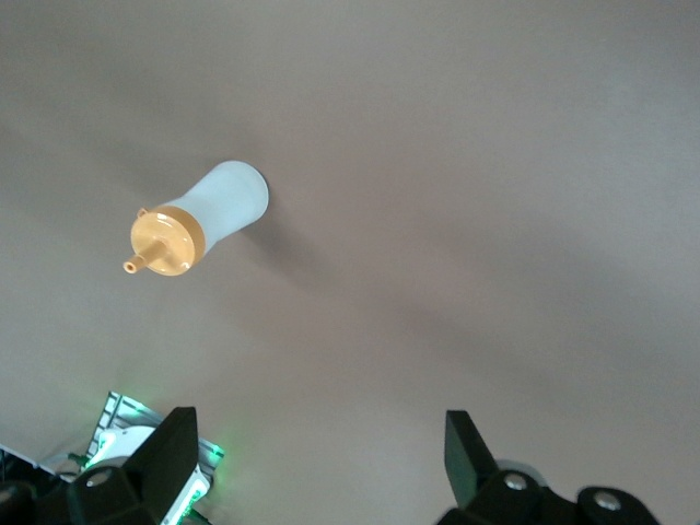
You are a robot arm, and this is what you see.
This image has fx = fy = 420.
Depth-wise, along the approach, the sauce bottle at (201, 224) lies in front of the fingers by 18.5 cm.
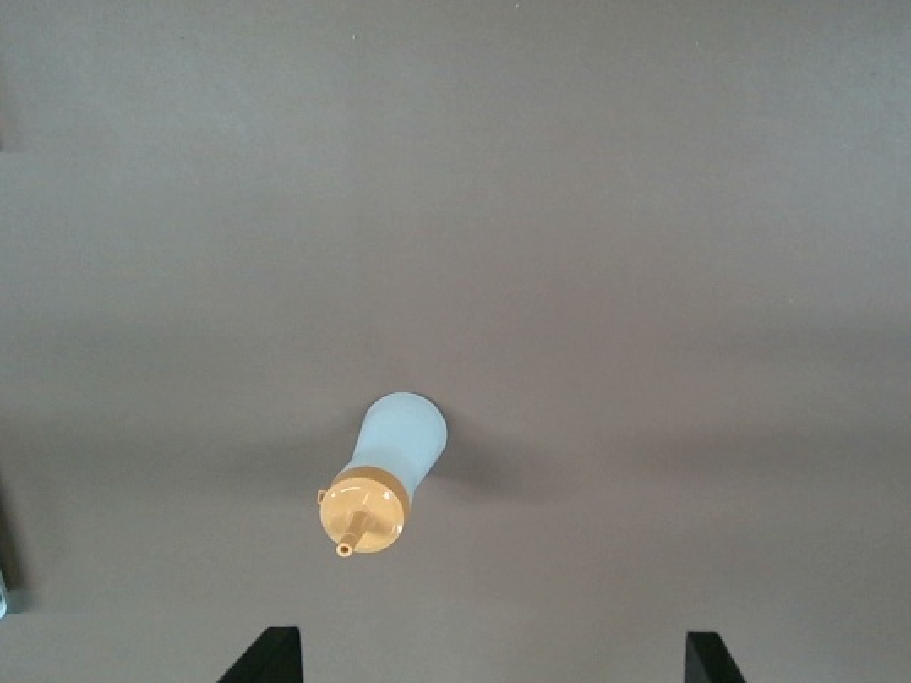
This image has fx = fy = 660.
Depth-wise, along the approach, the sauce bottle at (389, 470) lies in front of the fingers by 26.1 cm.
